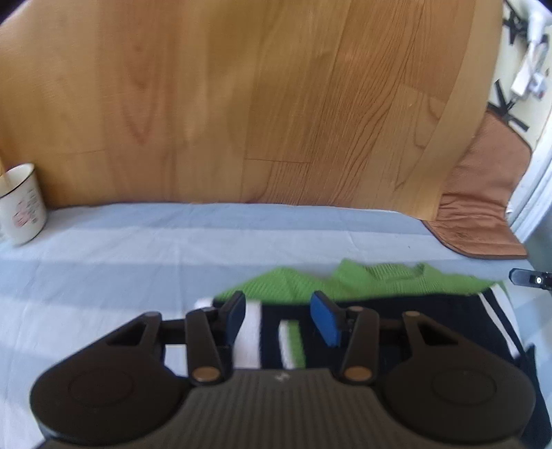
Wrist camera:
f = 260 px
what depth is point [354, 107] at
Answer in cm. Around 28.8 cm
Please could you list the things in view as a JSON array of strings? ["black gripper", "green, dark and white cloth", "white patterned cup", "brown wooden panel", "pale surface", "brown sheet-like item", "white and black object"]
ok so point [429, 389] and point [156, 169], which one is further away from the camera in this shot Point [156, 169]
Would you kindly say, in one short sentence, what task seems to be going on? The gripper seems to be about to handle or fold the cloth.
camera to the point at [120, 249] distance pls
Answer in cm. Around 25.4 cm
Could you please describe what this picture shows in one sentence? A black two-fingered gripper hovers over a crumpled green, dark and white cloth on a pale surface, with a brown wooden panel behind it and a white patterned cup at the left edge.
From this vantage point, how far off is point [244, 74] (cm)? Around 23.5 cm
